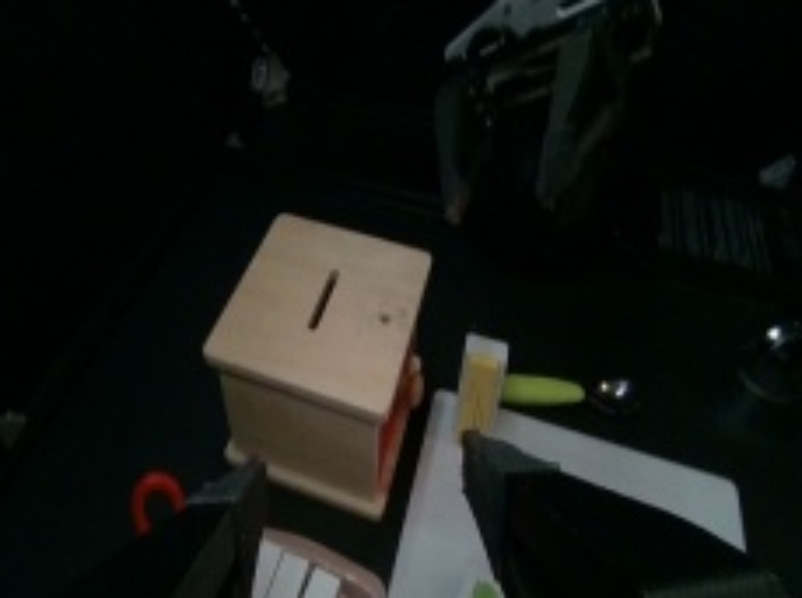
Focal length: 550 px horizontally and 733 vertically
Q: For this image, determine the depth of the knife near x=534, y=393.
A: Roughly 50.1 centimetres.
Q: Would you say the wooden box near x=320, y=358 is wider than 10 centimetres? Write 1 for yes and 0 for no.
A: 1
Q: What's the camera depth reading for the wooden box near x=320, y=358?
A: Looks like 40.1 centimetres.
